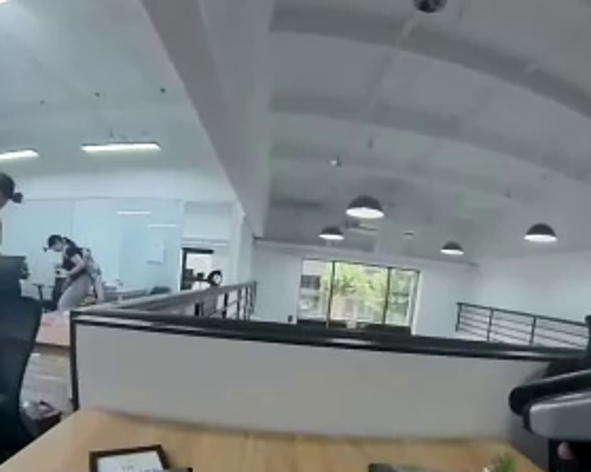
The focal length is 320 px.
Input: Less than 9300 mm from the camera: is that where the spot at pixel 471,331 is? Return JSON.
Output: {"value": true}
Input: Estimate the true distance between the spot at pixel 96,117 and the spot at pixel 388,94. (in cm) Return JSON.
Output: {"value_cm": 433}
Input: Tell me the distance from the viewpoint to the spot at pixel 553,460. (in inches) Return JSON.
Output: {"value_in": 24}
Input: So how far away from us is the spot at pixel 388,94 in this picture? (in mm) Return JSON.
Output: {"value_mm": 4127}
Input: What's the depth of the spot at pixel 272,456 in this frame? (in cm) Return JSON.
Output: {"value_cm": 58}
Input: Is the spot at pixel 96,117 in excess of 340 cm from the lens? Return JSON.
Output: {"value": true}
